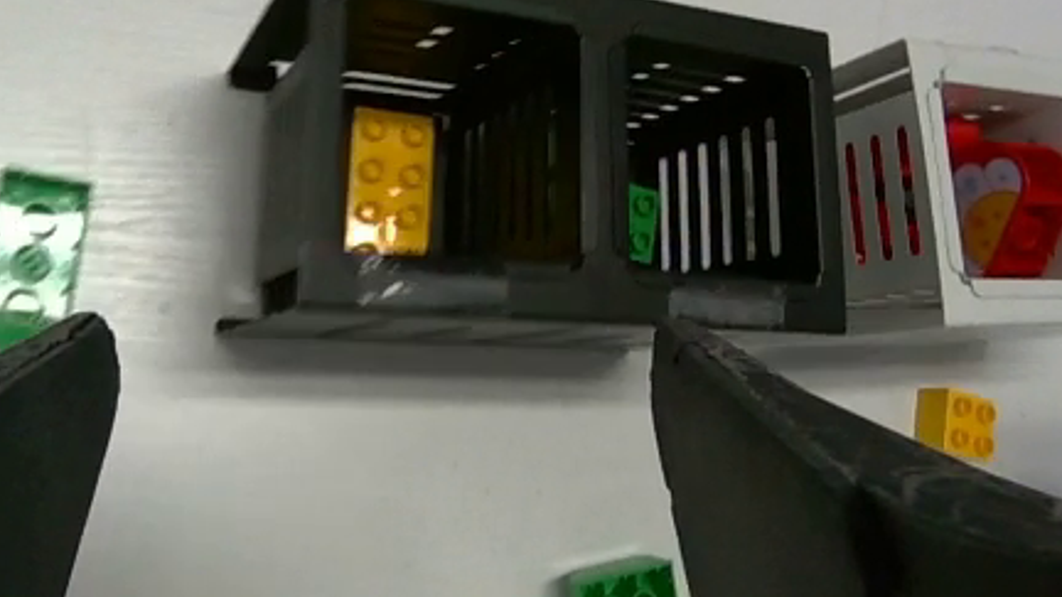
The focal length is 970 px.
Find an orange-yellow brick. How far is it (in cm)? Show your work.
Pixel: (955, 418)
Opposite edges: (918, 413), (993, 430)
Apparent size = √((993 - 918)² + (430 - 413)²) = 77 px
Physical size ≈ 3.7 cm
Depth = focal length · physical size / apparent size = 970 · 3.7 / 77 = 46.6 cm
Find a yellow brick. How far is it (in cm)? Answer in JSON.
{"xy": [392, 146], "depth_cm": 35.9}
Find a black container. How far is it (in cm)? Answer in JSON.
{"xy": [566, 97], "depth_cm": 30.4}
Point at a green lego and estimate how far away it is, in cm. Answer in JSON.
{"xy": [43, 210], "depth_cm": 35.1}
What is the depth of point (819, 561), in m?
0.086
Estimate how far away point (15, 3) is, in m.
0.367
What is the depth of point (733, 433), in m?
0.109
